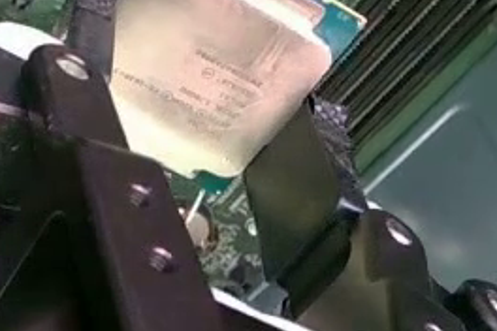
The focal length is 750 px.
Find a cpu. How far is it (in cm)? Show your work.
Pixel: (232, 44)
Endpoints: (115, 5), (294, 108)
Span in pixels = √((294 − 115)² + (108 − 5)²) = 207 px
Real span ≈ 4.2 cm
Depth = focal length × real span / span in pixels = 750 × 4.2 / 207 = 15.2 cm
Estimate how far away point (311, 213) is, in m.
0.13
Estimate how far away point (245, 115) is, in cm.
15.2
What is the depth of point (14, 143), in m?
0.10
